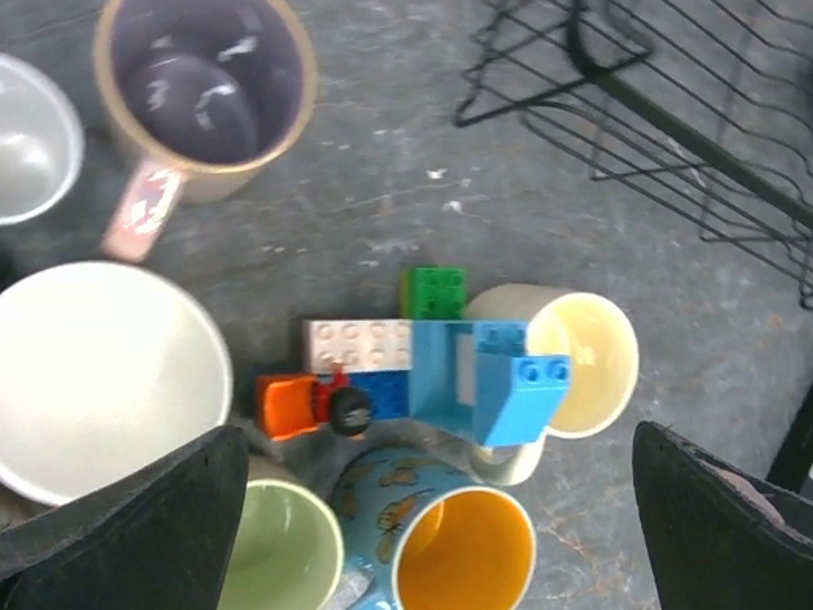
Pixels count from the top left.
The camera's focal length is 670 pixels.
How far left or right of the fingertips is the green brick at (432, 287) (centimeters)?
left: 0.5 cm
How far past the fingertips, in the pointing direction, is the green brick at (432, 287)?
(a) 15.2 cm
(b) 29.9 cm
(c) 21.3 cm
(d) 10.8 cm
c
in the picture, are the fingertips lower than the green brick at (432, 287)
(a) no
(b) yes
b
